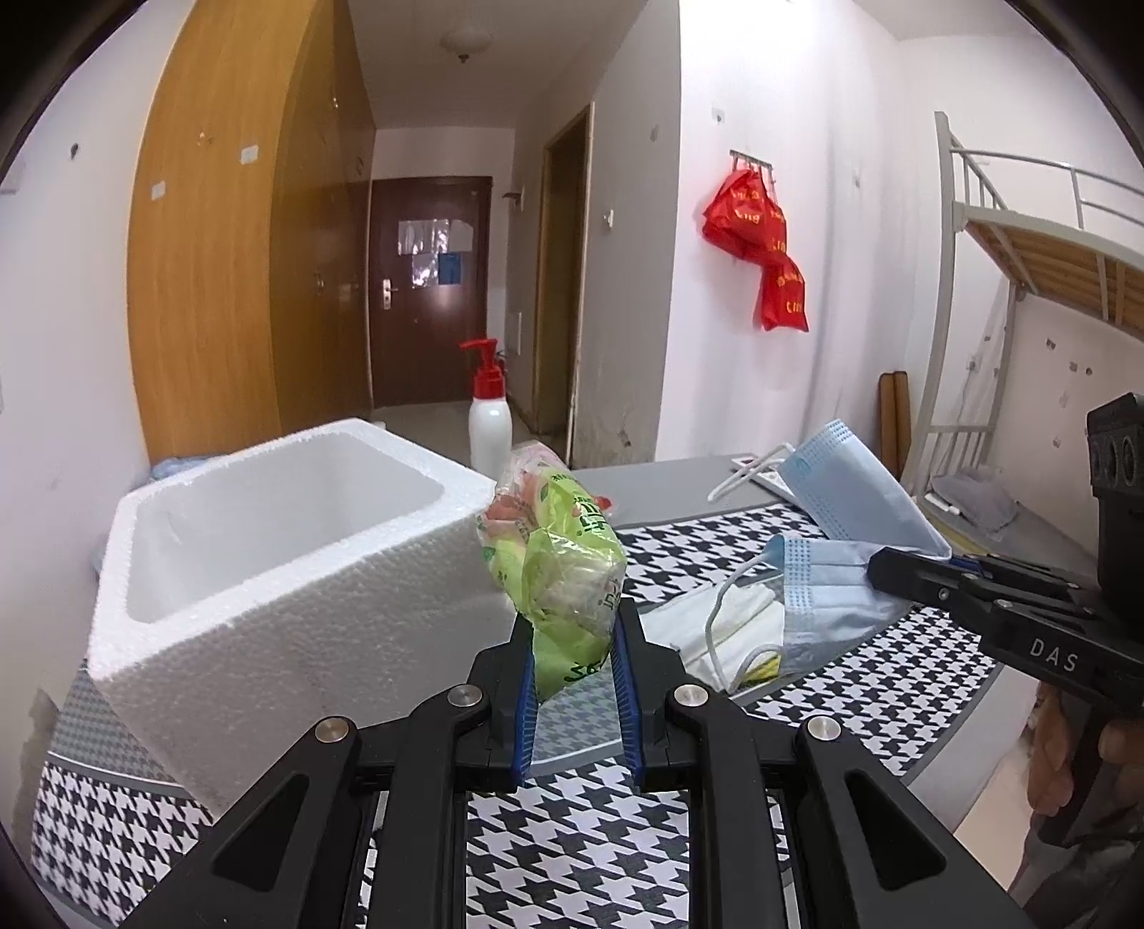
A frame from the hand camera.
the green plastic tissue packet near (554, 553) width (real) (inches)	1.3
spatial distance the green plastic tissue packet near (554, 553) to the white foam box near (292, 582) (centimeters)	8.4
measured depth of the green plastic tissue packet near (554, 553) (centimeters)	10.7
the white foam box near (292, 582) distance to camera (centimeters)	11.4
